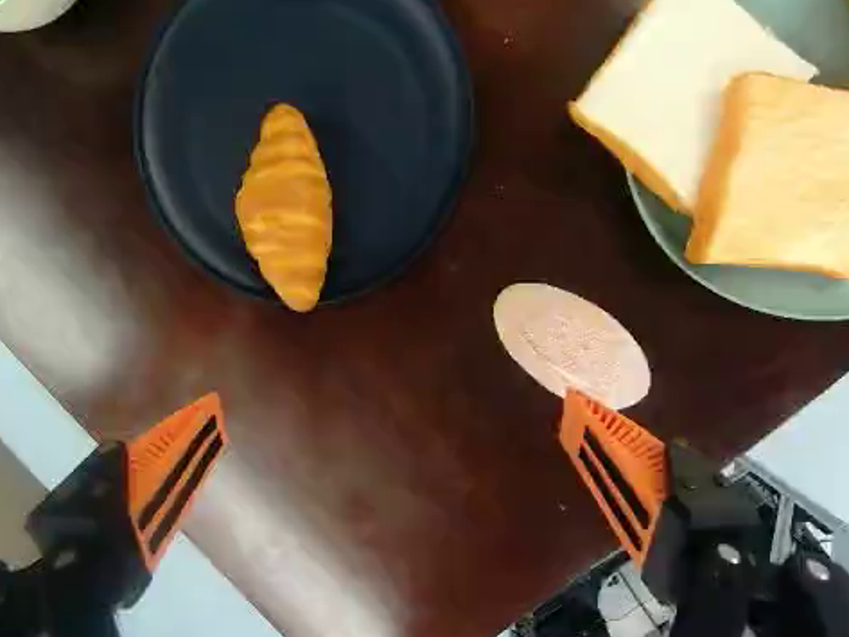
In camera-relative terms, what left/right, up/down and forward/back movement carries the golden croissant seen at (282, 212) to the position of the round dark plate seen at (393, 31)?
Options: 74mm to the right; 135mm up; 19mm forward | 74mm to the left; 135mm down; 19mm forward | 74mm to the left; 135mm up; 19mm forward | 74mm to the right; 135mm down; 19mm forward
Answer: 74mm to the right; 135mm up; 19mm forward
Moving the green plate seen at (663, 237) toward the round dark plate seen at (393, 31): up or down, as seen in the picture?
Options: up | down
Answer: up
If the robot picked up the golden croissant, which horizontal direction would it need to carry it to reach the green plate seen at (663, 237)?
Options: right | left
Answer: right
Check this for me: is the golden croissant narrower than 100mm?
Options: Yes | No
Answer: Yes
